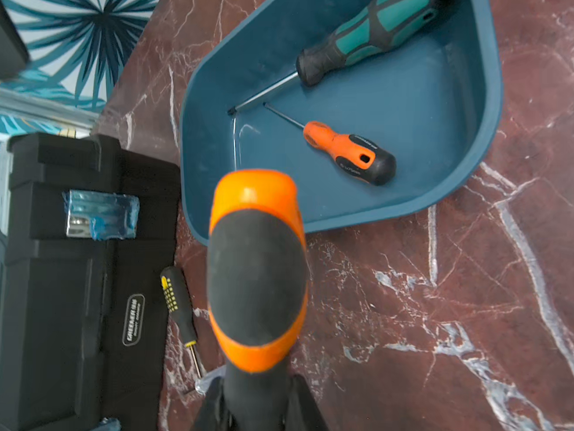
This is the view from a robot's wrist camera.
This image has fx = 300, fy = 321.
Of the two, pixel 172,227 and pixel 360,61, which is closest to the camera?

Pixel 360,61

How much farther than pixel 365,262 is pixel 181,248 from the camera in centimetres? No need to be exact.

Around 16 centimetres

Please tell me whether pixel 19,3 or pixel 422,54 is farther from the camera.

Pixel 19,3

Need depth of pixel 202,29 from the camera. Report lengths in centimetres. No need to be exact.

Around 39 centimetres

